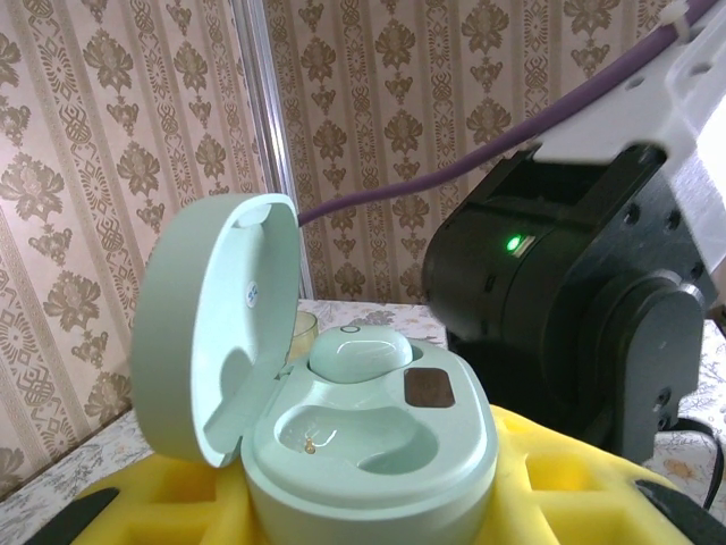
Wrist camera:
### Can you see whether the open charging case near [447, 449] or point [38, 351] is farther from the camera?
point [38, 351]

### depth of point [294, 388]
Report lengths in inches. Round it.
3 inches

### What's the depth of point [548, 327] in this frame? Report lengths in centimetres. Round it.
12 centimetres

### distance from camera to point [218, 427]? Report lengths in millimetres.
70 millimetres

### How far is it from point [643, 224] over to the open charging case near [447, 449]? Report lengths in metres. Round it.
0.10 metres

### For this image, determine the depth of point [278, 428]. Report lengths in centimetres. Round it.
7 centimetres

